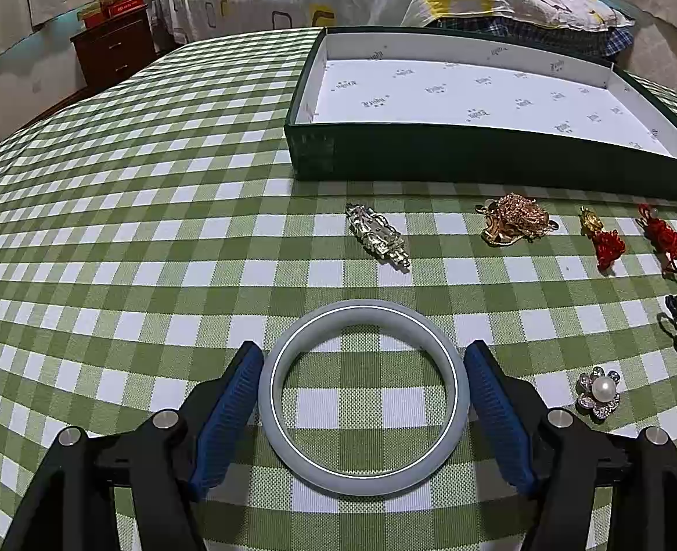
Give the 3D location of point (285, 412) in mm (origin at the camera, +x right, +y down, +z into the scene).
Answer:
(-19, 47, 117)

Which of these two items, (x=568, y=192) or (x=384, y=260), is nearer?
(x=384, y=260)

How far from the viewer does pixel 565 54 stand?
0.898 ft

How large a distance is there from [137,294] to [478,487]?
6.32 inches

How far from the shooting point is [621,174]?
0.164 metres

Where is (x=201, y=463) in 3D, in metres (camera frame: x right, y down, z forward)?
(-0.030, 0.040, 0.066)

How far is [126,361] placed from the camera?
130mm

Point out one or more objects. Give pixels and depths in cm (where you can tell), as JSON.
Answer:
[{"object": "pale jade bangle", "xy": [363, 397]}, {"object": "silver brooch", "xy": [378, 235], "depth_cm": 15.9}, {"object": "gold brooch", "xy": [517, 218], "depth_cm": 15.7}, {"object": "pearl flower", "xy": [600, 393], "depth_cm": 10.3}]

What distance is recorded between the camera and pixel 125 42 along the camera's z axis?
141.7cm

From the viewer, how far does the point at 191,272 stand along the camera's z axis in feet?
0.514

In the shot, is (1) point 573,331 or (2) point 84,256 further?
(2) point 84,256

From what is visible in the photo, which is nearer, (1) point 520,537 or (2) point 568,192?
(1) point 520,537

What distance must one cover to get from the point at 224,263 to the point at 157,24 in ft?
7.996

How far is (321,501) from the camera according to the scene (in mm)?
98

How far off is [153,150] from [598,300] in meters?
0.292

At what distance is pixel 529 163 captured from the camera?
6.63 inches

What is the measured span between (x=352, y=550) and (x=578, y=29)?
1292 millimetres

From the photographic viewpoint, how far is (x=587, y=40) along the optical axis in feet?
2.643
